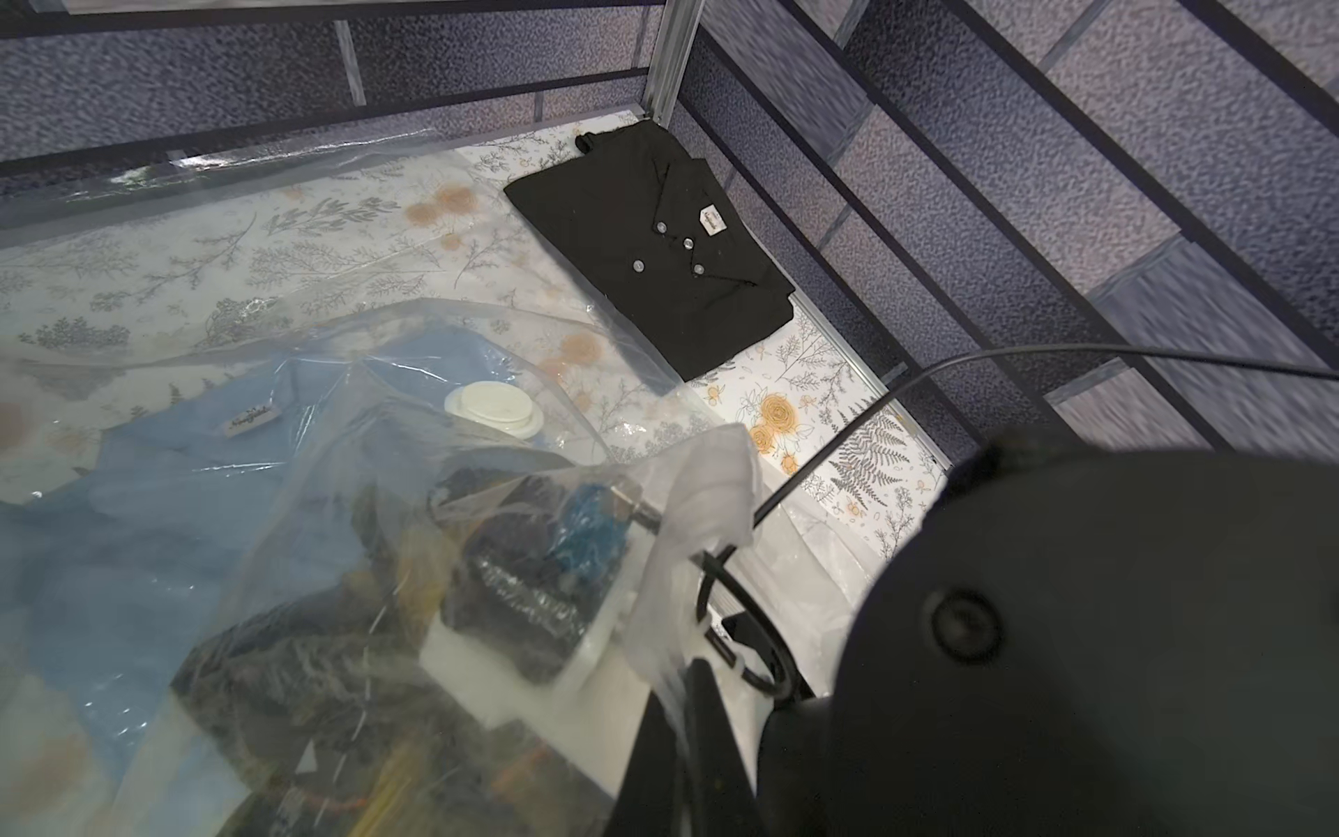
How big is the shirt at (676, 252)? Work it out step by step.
True size ≈ 28.5 cm
Opposite edges: (582, 156), (761, 338)
Size in the image = √((761 − 582)² + (338 − 156)²) = 255 px
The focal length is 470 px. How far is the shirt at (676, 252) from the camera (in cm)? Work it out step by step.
Distance from the camera = focal length × true size / size in the image = 470 × 28.5 / 255 = 52.5 cm
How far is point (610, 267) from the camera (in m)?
0.51
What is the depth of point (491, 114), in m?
0.55
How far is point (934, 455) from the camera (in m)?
0.57
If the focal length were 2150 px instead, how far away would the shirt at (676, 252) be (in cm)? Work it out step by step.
Distance from the camera = focal length × true size / size in the image = 2150 × 28.5 / 255 = 240.3 cm
